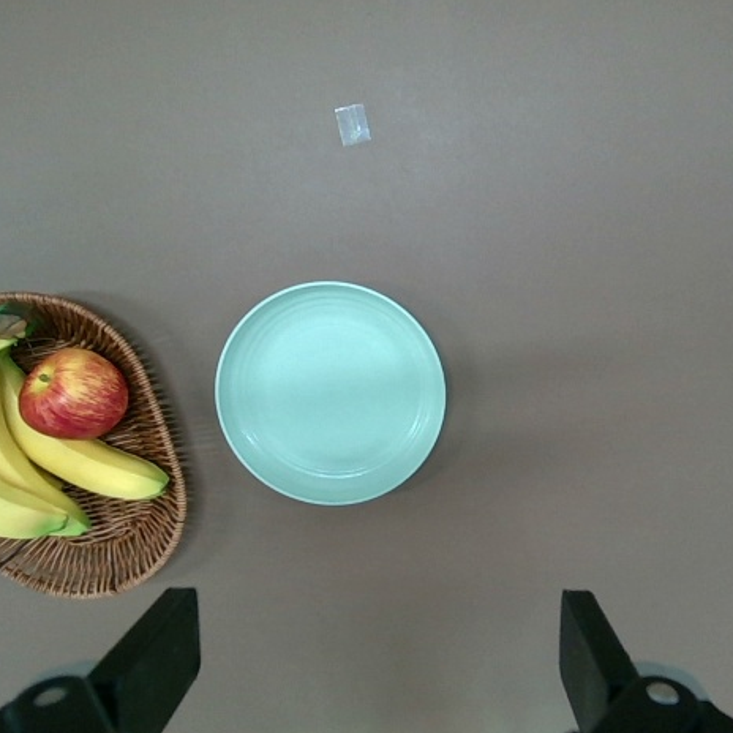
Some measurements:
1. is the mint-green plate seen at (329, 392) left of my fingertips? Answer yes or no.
Yes
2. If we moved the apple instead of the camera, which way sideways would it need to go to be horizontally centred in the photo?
Right
